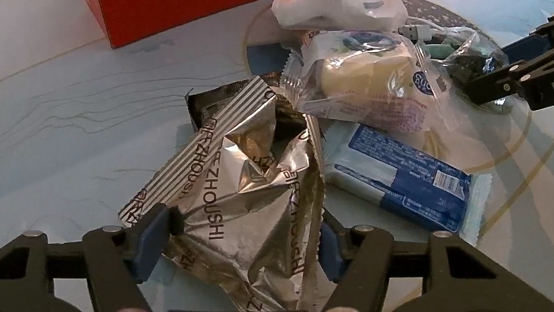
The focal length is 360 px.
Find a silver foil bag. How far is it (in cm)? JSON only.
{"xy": [247, 191], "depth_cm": 13.2}
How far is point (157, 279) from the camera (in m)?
0.151
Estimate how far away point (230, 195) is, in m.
0.133
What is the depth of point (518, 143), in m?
0.192
